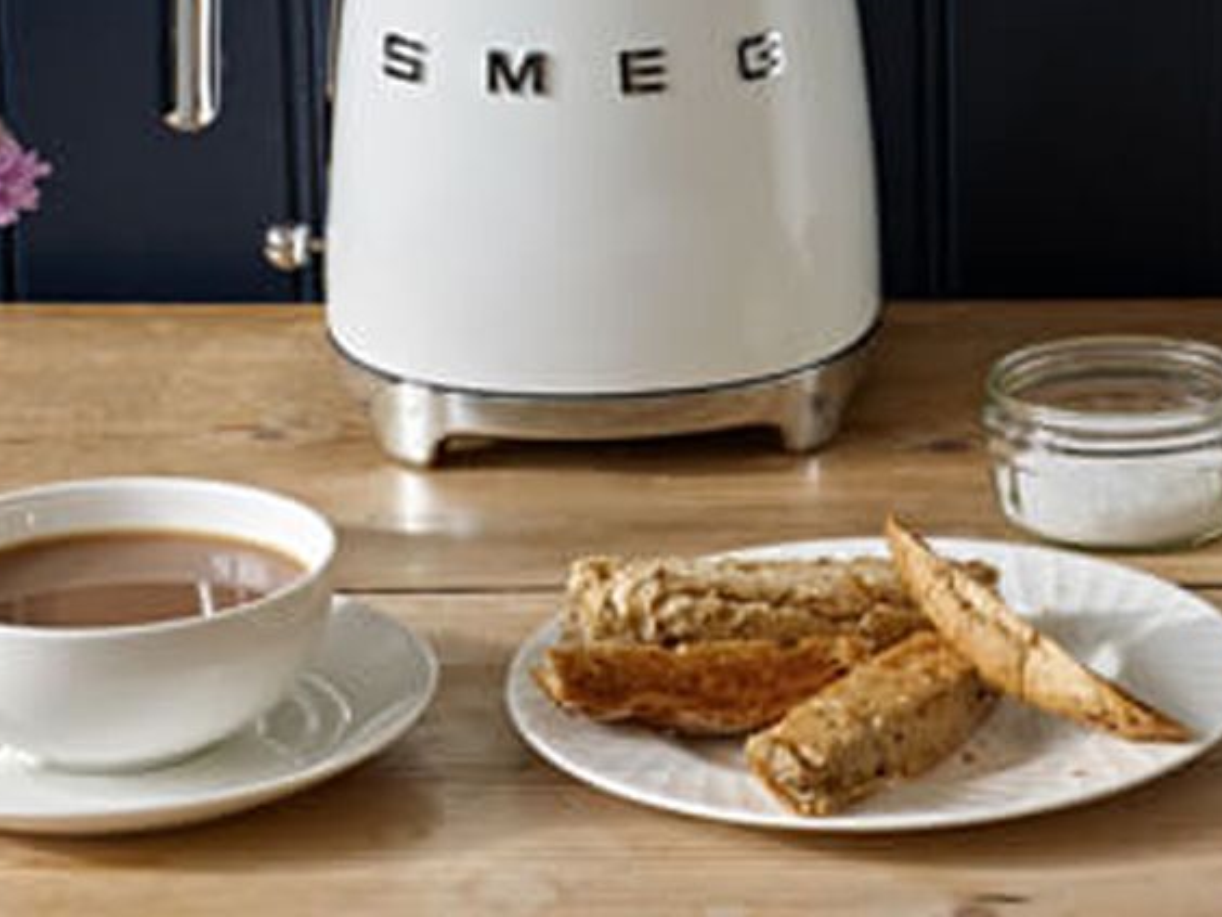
the white plate at (1006, 744) depth estimate (meters):
1.62
the slice of toast at (739, 601) longest dimension (meters):
0.11
range the white electric kettle at (575, 44) to the slice of toast at (739, 601) (meters):
0.20
Distance (the white plate at (1006, 744), the white teacup at (89, 668)) (meters):
0.24
